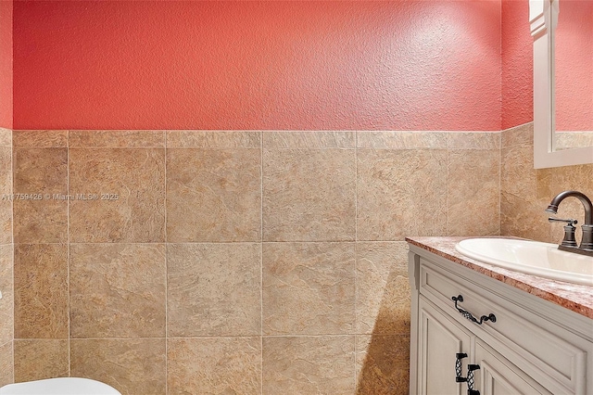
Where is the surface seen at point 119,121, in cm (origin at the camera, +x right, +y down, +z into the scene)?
(-81, -35, 186)

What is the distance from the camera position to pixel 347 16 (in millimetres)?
1893

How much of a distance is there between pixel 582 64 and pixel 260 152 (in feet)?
4.13

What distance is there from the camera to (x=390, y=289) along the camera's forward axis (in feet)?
6.19

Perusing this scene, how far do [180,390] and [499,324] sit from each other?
1.44 m

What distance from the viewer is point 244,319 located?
186 centimetres

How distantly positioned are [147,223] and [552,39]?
1.81 m

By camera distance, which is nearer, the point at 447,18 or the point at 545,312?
the point at 545,312

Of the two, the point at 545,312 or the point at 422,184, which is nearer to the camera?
the point at 545,312

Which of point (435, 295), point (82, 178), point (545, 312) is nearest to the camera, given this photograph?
point (545, 312)

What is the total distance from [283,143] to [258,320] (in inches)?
32.2

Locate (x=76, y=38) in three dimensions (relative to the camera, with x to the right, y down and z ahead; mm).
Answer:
(-1005, -726, 1856)

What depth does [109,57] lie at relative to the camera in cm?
186

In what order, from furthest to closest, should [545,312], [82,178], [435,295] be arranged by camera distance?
1. [82,178]
2. [435,295]
3. [545,312]

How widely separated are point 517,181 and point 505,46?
2.11ft

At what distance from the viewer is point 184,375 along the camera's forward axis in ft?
6.07

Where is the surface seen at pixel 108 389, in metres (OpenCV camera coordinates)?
(-0.69, 0.71, 1.50)

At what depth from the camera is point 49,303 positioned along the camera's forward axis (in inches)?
72.2

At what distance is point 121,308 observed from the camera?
6.05ft

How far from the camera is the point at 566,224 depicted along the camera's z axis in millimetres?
1418

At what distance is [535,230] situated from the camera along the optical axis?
5.43ft

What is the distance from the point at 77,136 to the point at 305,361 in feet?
4.77

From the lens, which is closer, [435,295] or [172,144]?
[435,295]
